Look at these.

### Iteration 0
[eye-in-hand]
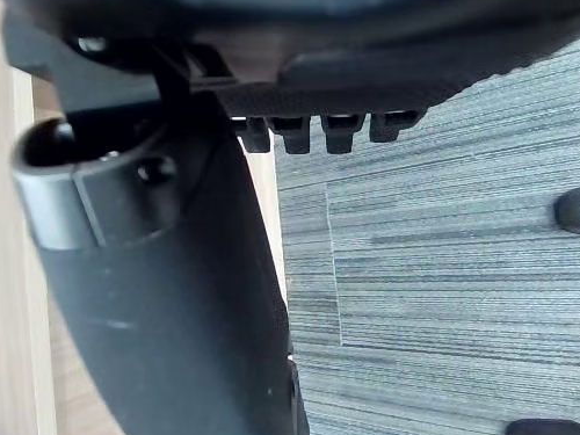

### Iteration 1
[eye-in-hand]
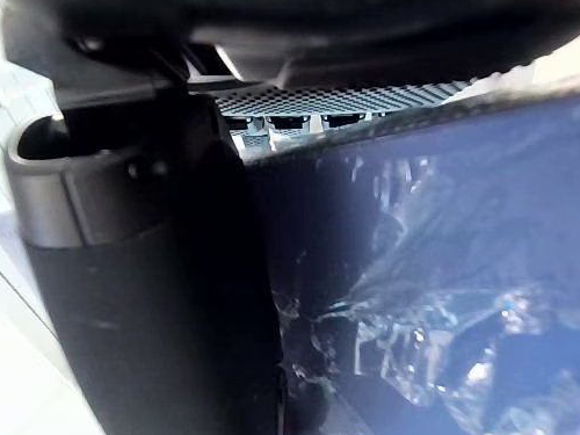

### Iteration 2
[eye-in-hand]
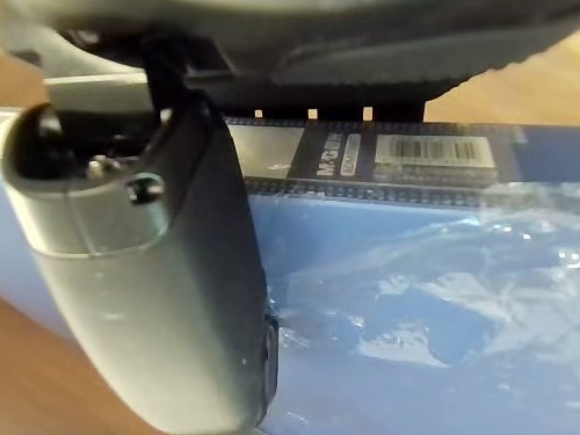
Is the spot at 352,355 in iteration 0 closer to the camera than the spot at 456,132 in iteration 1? no
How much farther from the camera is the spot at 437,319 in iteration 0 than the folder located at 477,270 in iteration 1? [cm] 50.7
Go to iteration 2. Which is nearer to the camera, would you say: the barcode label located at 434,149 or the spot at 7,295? barcode label located at 434,149
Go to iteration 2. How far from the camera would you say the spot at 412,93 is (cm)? 8.2
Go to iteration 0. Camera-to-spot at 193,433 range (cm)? 6.8
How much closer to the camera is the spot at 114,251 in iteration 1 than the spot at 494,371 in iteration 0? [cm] 48.4
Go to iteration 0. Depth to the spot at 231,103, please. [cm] 7.3
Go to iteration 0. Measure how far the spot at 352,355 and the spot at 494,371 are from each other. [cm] 23.6
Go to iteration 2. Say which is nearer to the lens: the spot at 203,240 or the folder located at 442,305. spot at 203,240
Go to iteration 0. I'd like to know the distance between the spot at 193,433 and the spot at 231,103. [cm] 6.5
